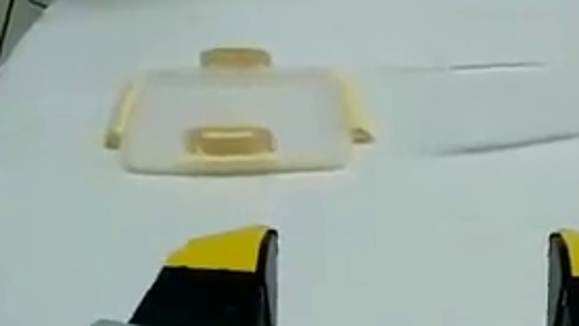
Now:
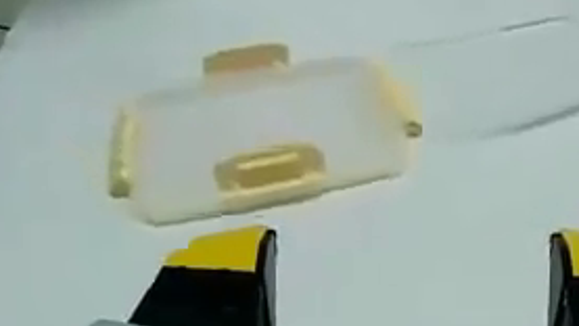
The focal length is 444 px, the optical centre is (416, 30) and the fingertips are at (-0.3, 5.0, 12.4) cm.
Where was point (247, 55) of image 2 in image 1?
[237, 55]
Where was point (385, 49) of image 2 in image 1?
[365, 69]
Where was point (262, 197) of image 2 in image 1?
[222, 165]
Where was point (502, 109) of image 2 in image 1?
[457, 133]
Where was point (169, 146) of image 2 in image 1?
[158, 115]
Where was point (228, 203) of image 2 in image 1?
[196, 165]
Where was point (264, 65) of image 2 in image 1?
[250, 65]
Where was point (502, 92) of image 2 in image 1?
[458, 120]
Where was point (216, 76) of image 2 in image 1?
[212, 68]
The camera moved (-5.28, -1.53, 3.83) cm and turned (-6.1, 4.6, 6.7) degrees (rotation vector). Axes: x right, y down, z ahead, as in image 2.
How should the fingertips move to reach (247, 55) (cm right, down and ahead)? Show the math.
Match in image 1: (237, 55)
Lens distortion: small
Corrected for the turn = (237, 55) rotated by (6.1, -4.6, -6.7) degrees = (196, 31)
Parallax in x = 196 - 247 = -51 px
Pixels from centre = 196 - 416 = -220 px
Depth = (focal length · move right - pixels from centre · move ahead) / parallax = (444 · (-5.28) - (-220) · 3.83) / (-51) = (-2344.32 - (-842.6)) / (-51) = -1501.72 / (-51) = 29.4 cm
Right of the camera ≈ -11.8 cm
Down from the camera ≈ 1.8 cm
From the fingertips = (right, down, depth) - fingertips = (-11.8, 1.8, 29.4) - (-0.3, 5.0, 12.4) = (-11.5, -3.2, 17.0) cm
Between the fingers? no
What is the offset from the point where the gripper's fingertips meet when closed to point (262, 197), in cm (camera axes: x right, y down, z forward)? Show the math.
Match in image 1: (222, 165)
Lens distortion: too large to triangulate
Depth by eye ≈ 22.1 cm
Right of the camera ≈ -8.4 cm
Down from the camera ≈ 9.2 cm
From the fingertips = (right, down, depth) - fingertips = (-8.4, 9.2, 22.1) - (-0.3, 5.0, 12.4) = (-8.1, 4.2, 9.7) cm
Between the fingers? no
